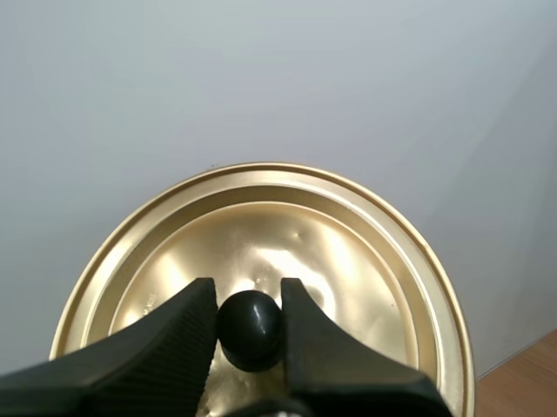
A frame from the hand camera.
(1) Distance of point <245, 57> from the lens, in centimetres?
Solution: 35.9 centimetres
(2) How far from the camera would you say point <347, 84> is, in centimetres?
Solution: 41.2 centimetres
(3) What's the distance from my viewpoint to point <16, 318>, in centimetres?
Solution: 32.9 centimetres
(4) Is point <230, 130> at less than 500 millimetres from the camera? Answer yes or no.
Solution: yes
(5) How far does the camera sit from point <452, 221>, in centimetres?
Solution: 51.2 centimetres
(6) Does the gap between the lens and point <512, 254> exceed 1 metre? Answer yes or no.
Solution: no
